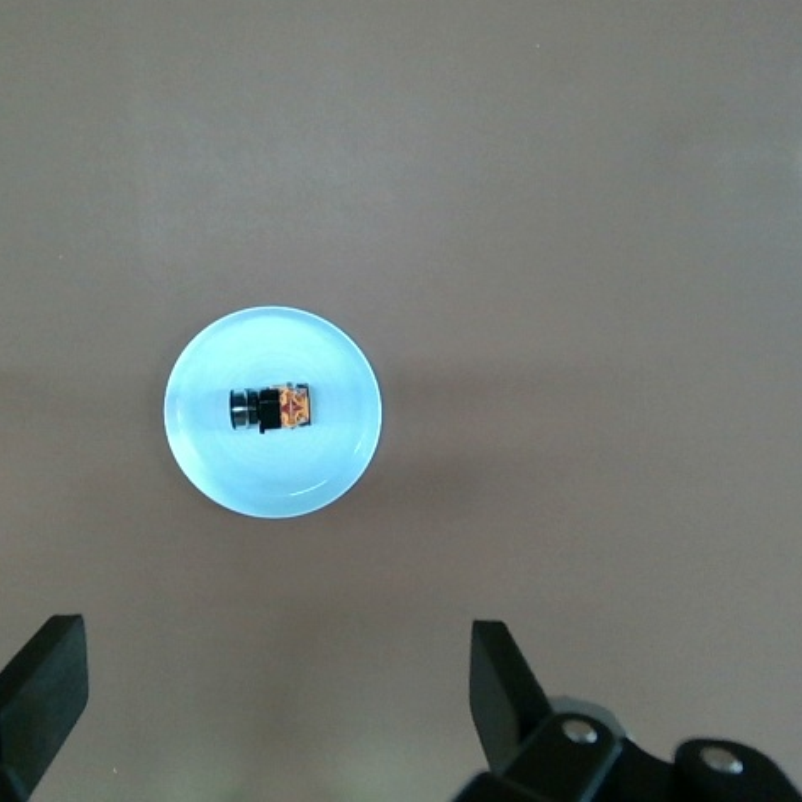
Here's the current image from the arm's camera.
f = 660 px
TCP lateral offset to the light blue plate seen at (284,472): Left by 24 millimeters
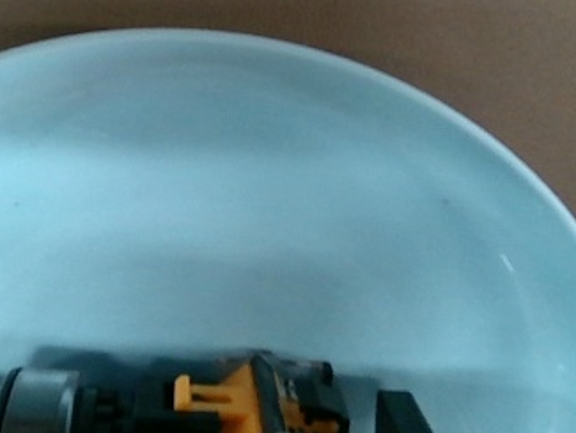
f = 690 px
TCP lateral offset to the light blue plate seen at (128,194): Left by 9 millimeters
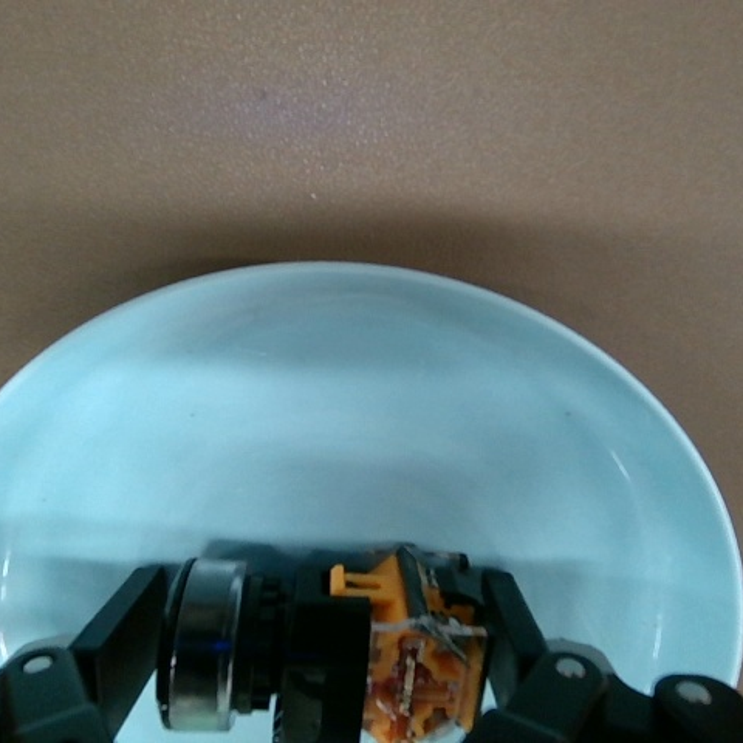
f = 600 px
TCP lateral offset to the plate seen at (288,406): Left by 7 millimeters
